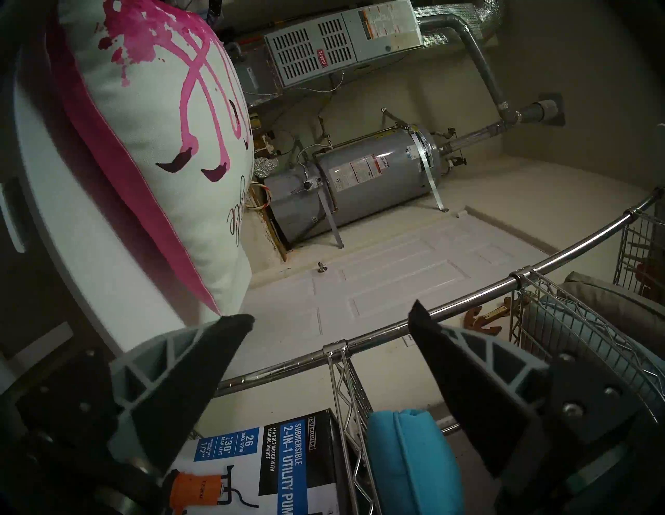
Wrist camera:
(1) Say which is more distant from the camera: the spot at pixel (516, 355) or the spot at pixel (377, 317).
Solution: the spot at pixel (377, 317)
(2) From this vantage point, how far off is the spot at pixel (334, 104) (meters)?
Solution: 2.19m
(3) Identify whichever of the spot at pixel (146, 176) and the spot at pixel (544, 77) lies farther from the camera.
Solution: the spot at pixel (544, 77)
